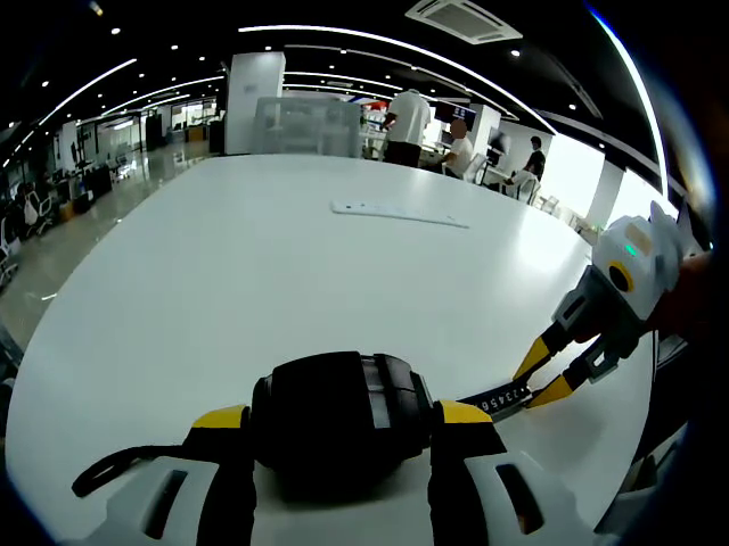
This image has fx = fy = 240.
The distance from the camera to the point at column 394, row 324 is 0.2 m.
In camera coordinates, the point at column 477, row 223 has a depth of 0.5 m.
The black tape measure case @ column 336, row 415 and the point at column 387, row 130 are 3.4 m apart.
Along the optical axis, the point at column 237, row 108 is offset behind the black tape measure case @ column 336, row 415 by 3.7 m.
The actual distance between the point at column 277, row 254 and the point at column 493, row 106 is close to 7.2 m.
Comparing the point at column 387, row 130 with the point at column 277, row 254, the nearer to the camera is the point at column 277, row 254.
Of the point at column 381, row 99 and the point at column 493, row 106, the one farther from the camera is the point at column 381, row 99.
